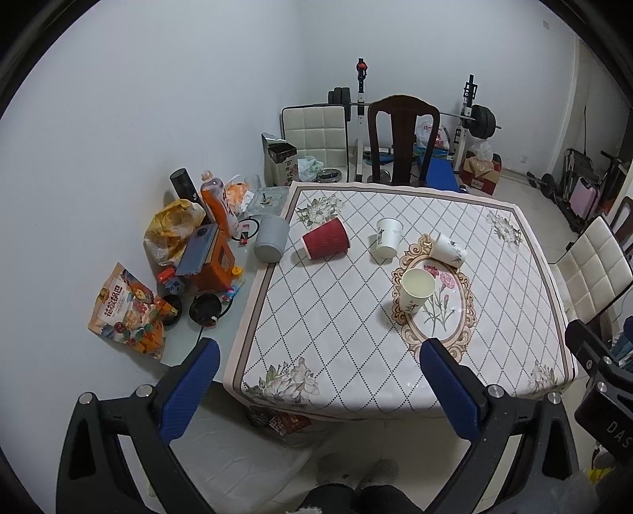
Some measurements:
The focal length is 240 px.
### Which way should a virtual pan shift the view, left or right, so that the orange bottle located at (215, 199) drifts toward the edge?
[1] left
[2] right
[2]

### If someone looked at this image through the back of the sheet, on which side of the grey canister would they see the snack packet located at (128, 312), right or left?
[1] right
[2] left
[1]

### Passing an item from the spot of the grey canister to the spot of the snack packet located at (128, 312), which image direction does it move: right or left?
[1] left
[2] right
[1]

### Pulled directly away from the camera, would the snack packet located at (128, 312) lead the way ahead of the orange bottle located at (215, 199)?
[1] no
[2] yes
[1]

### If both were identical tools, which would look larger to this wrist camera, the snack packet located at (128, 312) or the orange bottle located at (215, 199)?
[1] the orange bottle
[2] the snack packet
[2]

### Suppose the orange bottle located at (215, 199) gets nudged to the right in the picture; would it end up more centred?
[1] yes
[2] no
[1]

